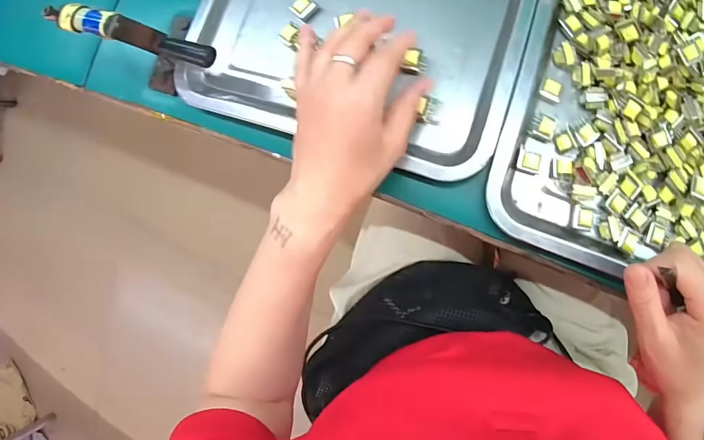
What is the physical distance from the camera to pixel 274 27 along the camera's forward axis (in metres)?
0.370

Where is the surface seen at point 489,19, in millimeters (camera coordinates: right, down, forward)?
(115, -171, 331)

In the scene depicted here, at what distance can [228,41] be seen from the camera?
1.240ft

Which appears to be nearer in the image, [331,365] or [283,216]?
[283,216]

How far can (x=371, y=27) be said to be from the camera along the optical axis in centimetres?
29.3

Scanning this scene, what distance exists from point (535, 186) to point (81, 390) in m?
1.700

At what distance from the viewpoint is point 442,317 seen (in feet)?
1.300

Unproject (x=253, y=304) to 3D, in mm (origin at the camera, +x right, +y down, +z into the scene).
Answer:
(-73, 62, 317)

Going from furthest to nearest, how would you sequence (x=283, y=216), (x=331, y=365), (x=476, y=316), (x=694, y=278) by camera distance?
(x=331, y=365)
(x=476, y=316)
(x=283, y=216)
(x=694, y=278)

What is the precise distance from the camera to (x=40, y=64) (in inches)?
17.36

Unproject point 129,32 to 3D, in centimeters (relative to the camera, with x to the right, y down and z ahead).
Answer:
(-17.3, -14.7, 28.8)

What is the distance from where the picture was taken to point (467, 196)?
33.4 cm

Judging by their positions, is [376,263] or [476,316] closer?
[476,316]

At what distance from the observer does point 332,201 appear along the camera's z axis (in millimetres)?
288

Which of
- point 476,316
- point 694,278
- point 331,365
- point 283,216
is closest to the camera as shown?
point 694,278

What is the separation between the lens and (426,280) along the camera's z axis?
0.461 metres

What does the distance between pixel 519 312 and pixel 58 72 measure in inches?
23.41

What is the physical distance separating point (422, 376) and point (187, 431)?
0.182m

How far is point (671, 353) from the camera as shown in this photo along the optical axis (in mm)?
205

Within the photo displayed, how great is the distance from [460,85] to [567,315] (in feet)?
0.910

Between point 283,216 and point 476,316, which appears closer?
point 283,216

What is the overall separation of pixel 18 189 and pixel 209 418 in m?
1.666

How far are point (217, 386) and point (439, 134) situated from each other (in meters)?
0.281
